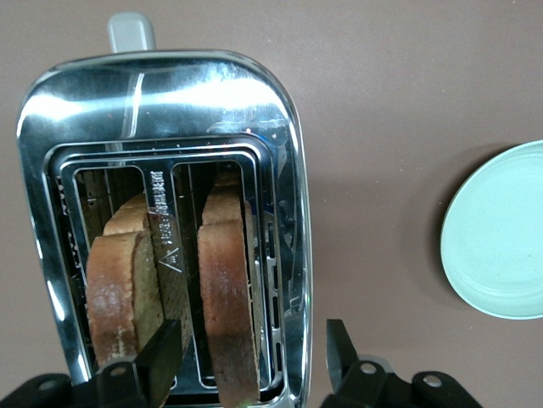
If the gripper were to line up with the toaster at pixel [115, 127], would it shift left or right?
Pretty sure it's left.
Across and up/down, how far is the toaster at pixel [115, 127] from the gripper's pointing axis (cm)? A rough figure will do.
It's 7 cm left and 10 cm up.
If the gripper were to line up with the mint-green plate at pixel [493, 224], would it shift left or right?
Pretty sure it's right.
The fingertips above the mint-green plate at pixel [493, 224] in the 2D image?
No.
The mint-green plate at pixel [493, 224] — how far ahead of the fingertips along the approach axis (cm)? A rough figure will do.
About 20 cm along the axis.
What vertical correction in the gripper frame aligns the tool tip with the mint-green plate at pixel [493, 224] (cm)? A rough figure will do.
The gripper should go 3 cm up.
